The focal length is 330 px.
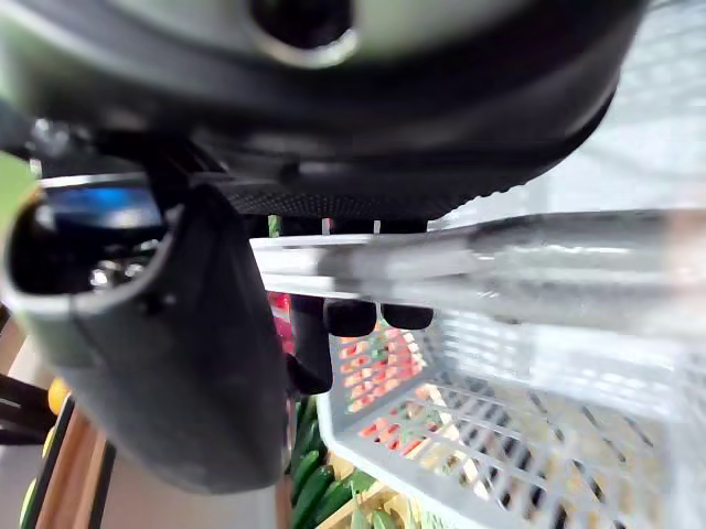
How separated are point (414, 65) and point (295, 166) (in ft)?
0.079

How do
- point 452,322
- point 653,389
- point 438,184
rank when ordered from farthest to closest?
point 452,322, point 653,389, point 438,184

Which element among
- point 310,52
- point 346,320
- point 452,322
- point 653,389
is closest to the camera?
point 310,52

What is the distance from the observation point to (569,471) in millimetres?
231

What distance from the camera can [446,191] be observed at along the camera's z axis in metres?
0.066

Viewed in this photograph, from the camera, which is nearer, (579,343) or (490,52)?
(490,52)

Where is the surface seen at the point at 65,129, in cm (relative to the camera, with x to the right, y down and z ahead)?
(-3.8, -1.8, 4.3)

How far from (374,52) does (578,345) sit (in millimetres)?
336

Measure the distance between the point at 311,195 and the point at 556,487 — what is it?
265 millimetres

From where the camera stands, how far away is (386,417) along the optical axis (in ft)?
0.992

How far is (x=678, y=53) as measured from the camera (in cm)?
19.4

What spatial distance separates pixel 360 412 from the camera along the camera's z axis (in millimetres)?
296

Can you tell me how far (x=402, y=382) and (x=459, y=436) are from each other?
0.072 meters

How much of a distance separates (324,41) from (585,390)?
358 millimetres

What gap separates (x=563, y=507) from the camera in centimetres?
20.8

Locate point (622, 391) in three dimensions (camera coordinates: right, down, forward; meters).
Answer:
(0.222, 0.103, 0.277)

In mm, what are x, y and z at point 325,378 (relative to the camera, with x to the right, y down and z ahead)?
(-11, 38, 115)

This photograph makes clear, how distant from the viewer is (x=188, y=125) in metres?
0.046

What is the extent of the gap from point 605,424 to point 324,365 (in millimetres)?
275

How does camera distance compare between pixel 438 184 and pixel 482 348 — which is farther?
pixel 482 348

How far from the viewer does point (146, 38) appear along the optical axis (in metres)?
0.036

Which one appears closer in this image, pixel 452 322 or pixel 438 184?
pixel 438 184

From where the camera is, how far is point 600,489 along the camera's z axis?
21.3 cm
